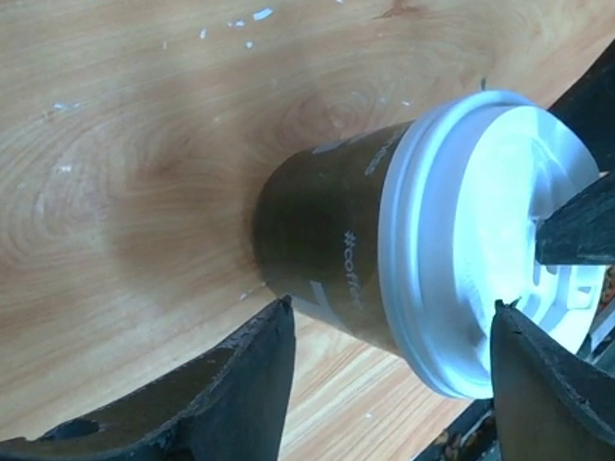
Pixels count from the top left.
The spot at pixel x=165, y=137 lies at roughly 21 centimetres from the camera.
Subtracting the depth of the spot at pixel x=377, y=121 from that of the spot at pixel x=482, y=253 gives -12 centimetres.
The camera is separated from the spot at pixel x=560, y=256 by 16 centimetres.
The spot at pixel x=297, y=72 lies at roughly 24 centimetres from the camera.
